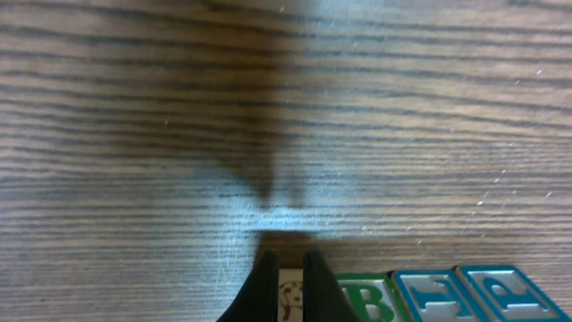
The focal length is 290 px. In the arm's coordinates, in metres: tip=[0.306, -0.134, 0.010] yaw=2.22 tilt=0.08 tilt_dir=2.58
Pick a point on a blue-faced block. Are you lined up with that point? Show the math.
Blue-faced block: pixel (513, 300)
Where the gripper would land: (281, 227)
Error right in the picture ≈ 0.092 m
Error up in the picture ≈ -0.027 m
Picture right, in the arm's axes = (cos(yaw), sin(yaw)) = (cos(2.22), sin(2.22)) = (-0.605, 0.797)
Picture up, in the arm's axes = (-sin(yaw), cos(yaw)) = (-0.797, -0.605)
Move = error right · picture right + error up · picture up = 0.092 · (-0.605, 0.797) + (-0.027) · (-0.797, -0.605) = (-0.034, 0.090) m
New position = tip + move = (0.306, -0.134) + (-0.034, 0.090) = (0.272, -0.044) m
Length of the move = √((-0.034)² + 0.090²) = 0.096 m
Lined up (within 0.02 m)? 0.096 ≥ 0.02, so no
